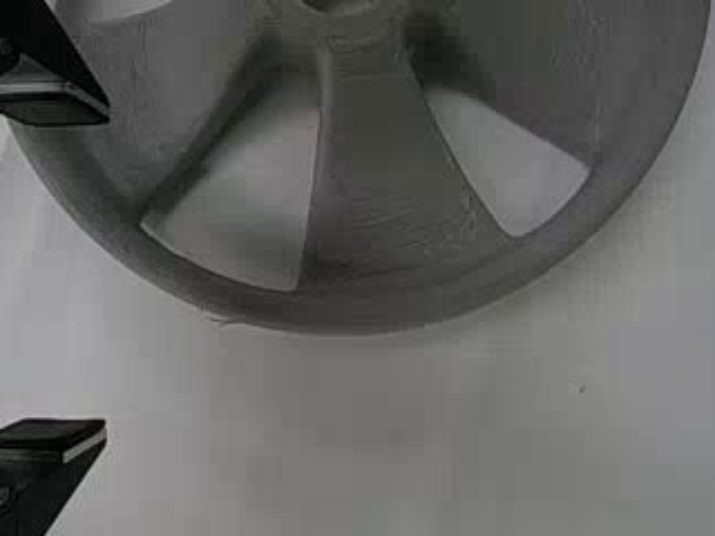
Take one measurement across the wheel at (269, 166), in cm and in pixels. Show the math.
True size ≈ 23.9 cm
Opposite edges: (34, 166), (649, 166)
Size in pixels = 649 - 34 = 615 px
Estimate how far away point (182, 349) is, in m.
0.231
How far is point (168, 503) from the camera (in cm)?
22.6
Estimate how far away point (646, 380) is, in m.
0.221
